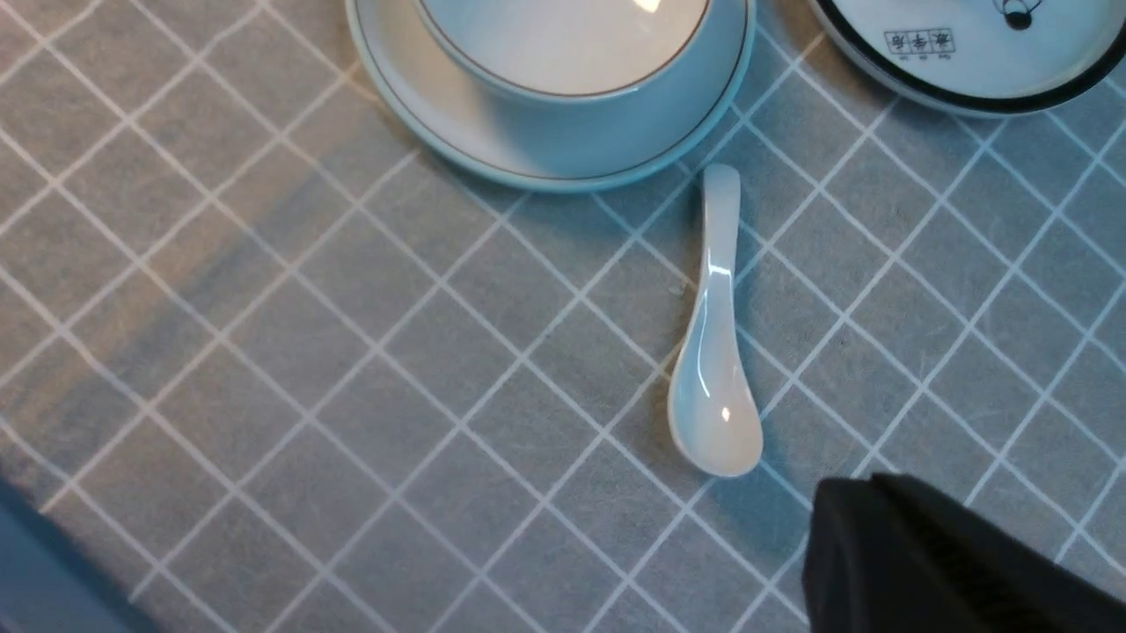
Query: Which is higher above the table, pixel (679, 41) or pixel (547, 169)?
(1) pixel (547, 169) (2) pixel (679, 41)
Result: 2
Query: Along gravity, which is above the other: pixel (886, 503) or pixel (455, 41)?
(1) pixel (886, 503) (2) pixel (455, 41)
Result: 1
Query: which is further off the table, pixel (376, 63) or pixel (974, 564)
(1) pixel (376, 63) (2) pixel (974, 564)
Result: 2
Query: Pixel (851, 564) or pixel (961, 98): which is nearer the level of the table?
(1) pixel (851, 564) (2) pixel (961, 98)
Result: 2
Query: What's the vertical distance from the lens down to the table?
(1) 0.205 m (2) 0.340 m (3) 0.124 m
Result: 2
